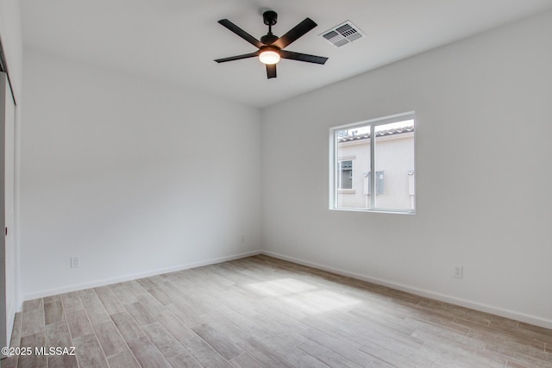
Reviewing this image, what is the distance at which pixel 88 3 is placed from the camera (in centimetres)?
240

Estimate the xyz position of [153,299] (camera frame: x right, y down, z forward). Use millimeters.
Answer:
(-1392, 1309, 3193)

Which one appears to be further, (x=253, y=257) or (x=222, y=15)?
(x=253, y=257)

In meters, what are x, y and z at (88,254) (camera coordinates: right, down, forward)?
(-2.34, 0.88, 3.52)

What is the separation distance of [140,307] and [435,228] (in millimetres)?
3329

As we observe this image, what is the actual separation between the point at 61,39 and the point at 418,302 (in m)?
4.74

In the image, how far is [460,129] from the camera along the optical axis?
118 inches

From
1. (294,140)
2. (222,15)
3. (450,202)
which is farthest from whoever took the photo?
(294,140)

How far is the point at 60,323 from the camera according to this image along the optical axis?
8.59ft

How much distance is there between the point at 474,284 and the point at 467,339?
770 millimetres

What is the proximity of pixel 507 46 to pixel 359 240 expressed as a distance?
8.60 feet

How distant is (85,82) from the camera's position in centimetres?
353

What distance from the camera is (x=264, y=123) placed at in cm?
542

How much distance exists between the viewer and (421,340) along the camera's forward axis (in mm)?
2311

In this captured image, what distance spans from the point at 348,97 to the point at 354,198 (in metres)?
1.45

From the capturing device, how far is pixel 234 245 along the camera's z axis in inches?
198

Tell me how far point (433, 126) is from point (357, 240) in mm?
1730

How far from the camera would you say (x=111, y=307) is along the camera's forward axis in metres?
2.98

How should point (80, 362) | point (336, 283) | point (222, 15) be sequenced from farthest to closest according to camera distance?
point (336, 283) → point (222, 15) → point (80, 362)

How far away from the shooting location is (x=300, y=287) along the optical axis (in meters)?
3.57

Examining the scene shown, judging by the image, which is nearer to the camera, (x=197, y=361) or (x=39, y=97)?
(x=197, y=361)

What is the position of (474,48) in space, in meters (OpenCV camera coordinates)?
(2.04, -1.39, 2.89)
